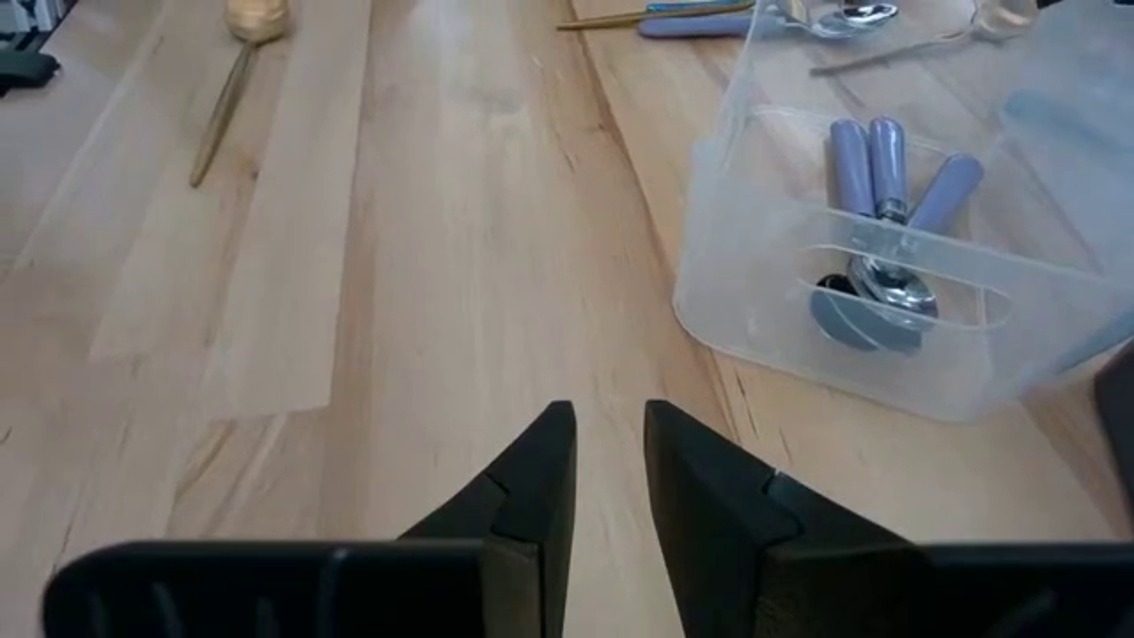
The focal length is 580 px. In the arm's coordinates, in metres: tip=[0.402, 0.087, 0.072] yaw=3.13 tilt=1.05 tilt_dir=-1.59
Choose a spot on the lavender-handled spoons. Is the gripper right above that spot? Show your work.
Lavender-handled spoons: pixel (879, 195)
Spot straight below the gripper: (596, 560)
Offset right in the picture ≈ 0.133 m
Offset up in the picture ≈ 0.157 m
Picture right, in the arm's axes = (cos(yaw), sin(yaw)) = (cos(3.13), sin(3.13)) = (-1.000, 0.012)
Picture up, in the arm's axes = (-sin(yaw), cos(yaw)) = (-0.012, -1.000)
Move = offset right * picture right + offset up * picture up = 0.133 * (-1.000, 0.012) + 0.157 * (-0.012, -1.000) = (-0.135, -0.155) m
New position = tip + move = (0.402, 0.087) + (-0.135, -0.155) = (0.267, -0.068) m
Length of the move = sqrt((-0.135)^2 + (-0.155)^2) = 0.206 m
Lined up (within 0.02 m)? 0.206 >= 0.02, so no
